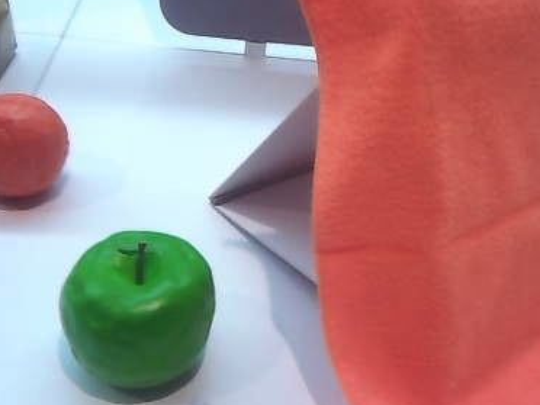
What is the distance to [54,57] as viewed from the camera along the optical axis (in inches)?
25.76

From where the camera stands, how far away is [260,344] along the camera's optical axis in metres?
0.40

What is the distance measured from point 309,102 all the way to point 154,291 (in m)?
0.14

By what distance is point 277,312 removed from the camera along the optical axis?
41.7 cm

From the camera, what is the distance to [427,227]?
1.052ft

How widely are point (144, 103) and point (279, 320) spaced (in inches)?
10.92

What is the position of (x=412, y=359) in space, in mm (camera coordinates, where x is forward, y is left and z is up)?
(343, -74, -81)

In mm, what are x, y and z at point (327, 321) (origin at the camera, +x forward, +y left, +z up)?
(341, -30, -61)

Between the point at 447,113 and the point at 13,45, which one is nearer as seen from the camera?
the point at 447,113

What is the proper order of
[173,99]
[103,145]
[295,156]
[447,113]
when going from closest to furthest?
1. [447,113]
2. [295,156]
3. [103,145]
4. [173,99]

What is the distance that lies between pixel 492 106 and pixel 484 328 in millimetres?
123

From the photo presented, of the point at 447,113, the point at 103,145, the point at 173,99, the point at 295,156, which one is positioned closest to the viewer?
the point at 447,113

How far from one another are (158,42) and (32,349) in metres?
0.41

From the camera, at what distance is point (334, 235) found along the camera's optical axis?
0.33 meters

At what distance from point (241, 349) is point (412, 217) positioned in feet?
0.45

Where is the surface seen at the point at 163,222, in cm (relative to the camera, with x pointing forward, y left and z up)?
(47.4, 7.6, -1.4)

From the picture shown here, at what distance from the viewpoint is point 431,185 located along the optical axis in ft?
1.03

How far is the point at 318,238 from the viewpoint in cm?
33.1

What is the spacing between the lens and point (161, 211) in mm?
485

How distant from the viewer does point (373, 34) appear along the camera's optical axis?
0.29m

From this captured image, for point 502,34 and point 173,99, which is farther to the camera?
point 173,99

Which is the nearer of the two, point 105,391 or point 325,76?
point 325,76

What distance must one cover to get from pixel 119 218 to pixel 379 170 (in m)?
0.23
